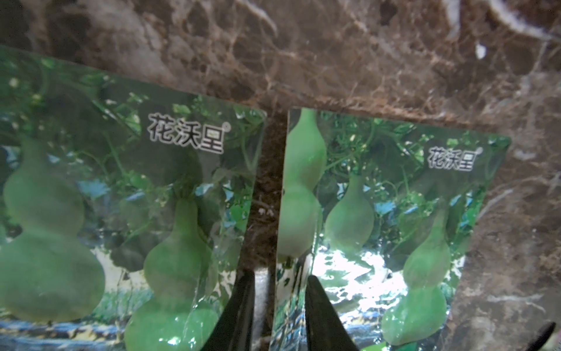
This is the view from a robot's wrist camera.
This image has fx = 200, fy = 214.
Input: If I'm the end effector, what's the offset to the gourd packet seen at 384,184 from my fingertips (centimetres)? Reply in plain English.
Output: 5.1 cm right, 4.2 cm up and 2.0 cm forward to reach the gourd packet seen at 384,184.
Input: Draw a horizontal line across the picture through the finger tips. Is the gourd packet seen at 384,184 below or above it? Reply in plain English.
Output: The gourd packet seen at 384,184 appears above the finger tips in the picture.
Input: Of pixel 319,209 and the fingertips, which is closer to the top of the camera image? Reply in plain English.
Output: Pixel 319,209 is nearer the top of the camera image than the fingertips.
